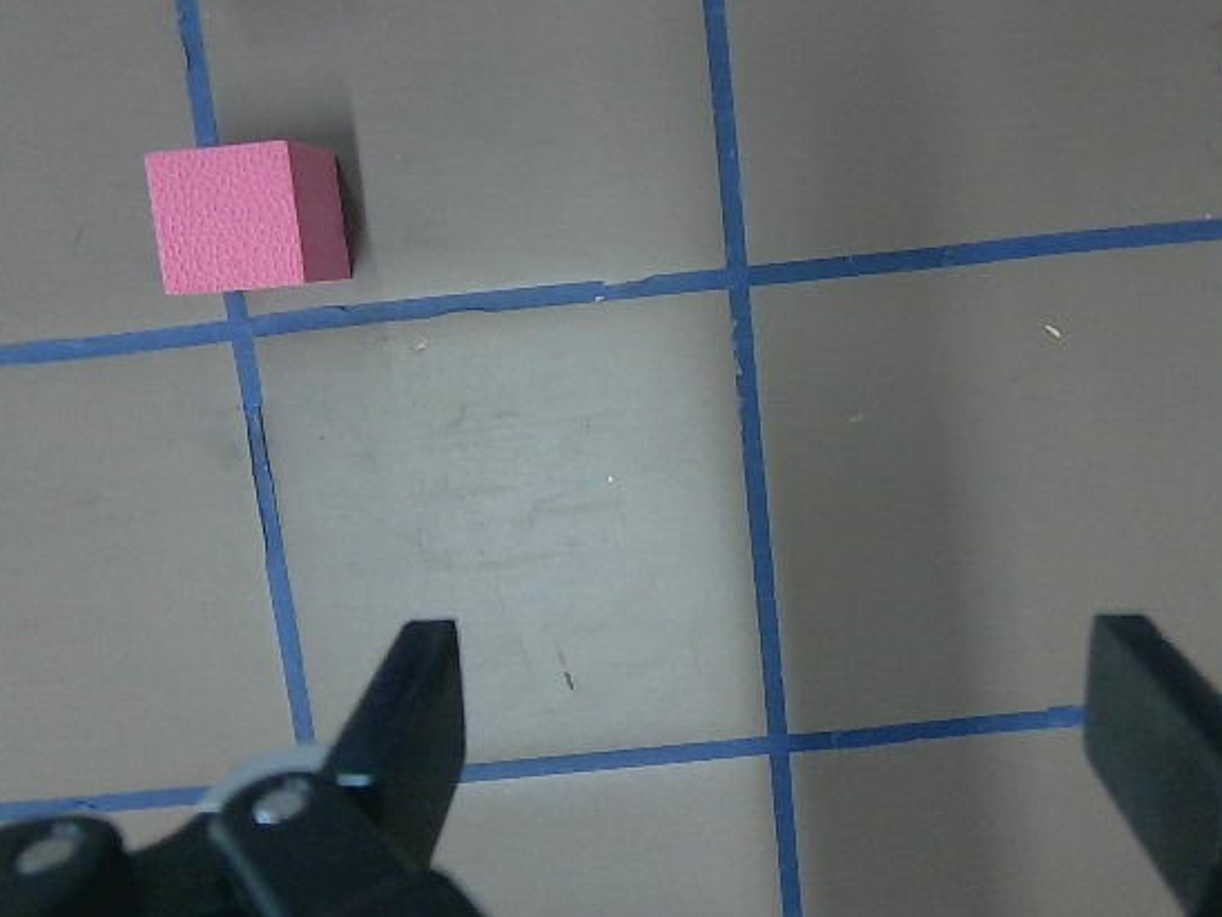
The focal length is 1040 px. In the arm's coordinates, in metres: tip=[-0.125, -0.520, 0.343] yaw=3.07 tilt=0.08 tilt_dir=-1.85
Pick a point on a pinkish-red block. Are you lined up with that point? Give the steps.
Pinkish-red block: pixel (246, 213)
Spot straight below the gripper: (728, 368)
Error right in the image ~ -0.200 m
Error up in the image ~ 0.075 m
Image right, in the arm's axes = (cos(yaw), sin(yaw)) = (cos(3.07), sin(3.07)) = (-0.997, 0.072)
Image up, in the arm's axes = (-sin(yaw), cos(yaw)) = (-0.072, -0.997)
Move = error right * image right + error up * image up = -0.200 * (-0.997, 0.072) + 0.075 * (-0.072, -0.997) = (0.194, -0.089) m
Goal = tip + move = (-0.125, -0.520) + (0.194, -0.089) = (0.069, -0.609) m
Length of the move = sqrt(0.194**2 + (-0.089)**2) = 0.213 m
Lined up (within 0.02 m)? 0.213 >= 0.02, so no
